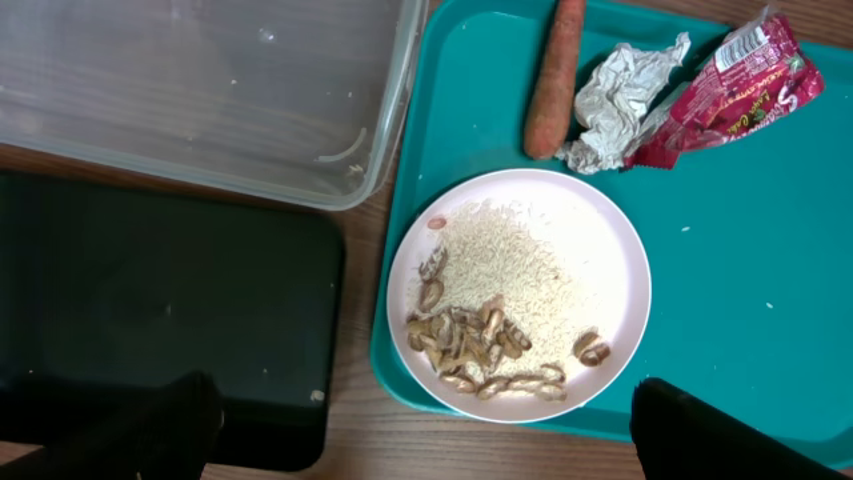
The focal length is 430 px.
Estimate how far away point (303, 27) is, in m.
0.286
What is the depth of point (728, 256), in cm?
32.3
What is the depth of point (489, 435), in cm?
34.8
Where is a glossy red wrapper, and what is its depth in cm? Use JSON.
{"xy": [760, 79], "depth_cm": 27.3}
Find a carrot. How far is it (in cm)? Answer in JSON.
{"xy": [549, 112], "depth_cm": 27.4}
